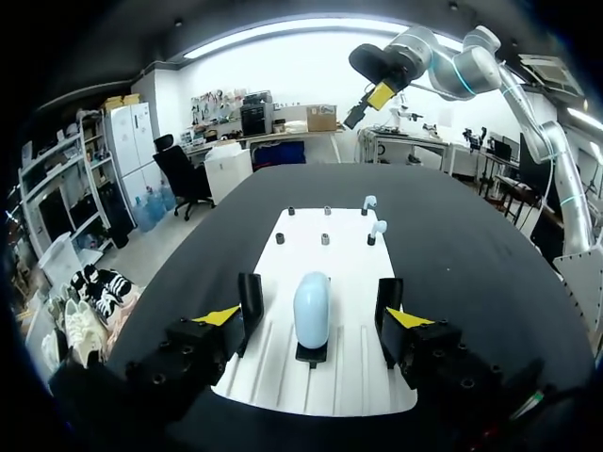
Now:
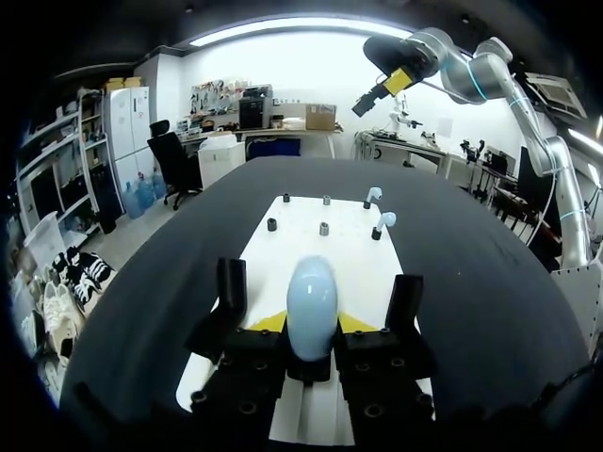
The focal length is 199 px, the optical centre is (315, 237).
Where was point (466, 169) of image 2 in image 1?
[471, 158]
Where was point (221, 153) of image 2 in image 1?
[227, 161]
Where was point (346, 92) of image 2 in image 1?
[344, 91]
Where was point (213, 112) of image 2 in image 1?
[215, 122]
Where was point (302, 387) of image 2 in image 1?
[309, 368]
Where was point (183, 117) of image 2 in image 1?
[185, 129]
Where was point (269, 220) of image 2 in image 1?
[278, 235]
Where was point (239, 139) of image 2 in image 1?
[244, 147]
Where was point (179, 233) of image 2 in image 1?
[198, 250]
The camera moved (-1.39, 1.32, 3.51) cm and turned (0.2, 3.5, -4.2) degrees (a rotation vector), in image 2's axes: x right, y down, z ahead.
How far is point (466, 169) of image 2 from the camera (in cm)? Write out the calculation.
Same point in image 1: (471, 158)
Lens distortion: too large to triangulate
Estimated depth ≈ 268.0 cm
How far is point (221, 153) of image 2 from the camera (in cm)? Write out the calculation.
Same point in image 1: (227, 161)
Lens distortion: too large to triangulate
Estimated depth ≈ 180.4 cm
